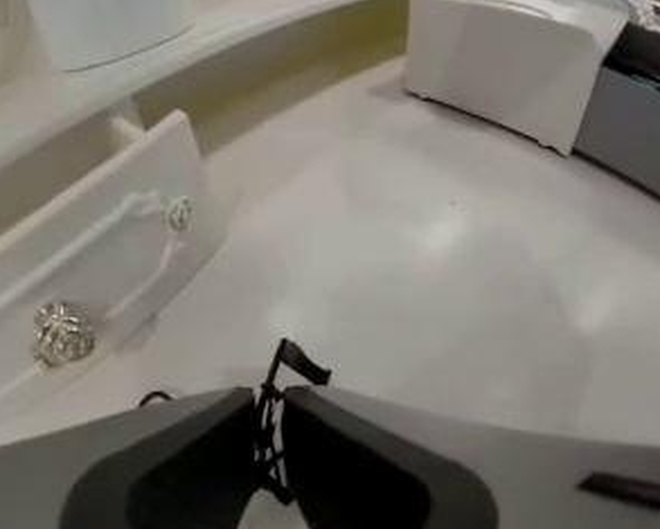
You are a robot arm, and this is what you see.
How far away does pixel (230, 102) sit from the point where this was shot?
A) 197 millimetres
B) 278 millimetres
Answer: B
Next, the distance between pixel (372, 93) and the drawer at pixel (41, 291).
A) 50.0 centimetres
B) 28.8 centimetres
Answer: B
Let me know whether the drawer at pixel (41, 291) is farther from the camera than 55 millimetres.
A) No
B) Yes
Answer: B
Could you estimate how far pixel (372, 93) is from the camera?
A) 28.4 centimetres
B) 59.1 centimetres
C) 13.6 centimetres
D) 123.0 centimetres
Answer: A
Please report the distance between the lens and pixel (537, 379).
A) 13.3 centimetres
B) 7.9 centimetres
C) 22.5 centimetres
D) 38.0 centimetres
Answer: A
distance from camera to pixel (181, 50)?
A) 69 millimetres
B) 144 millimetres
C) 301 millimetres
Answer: B
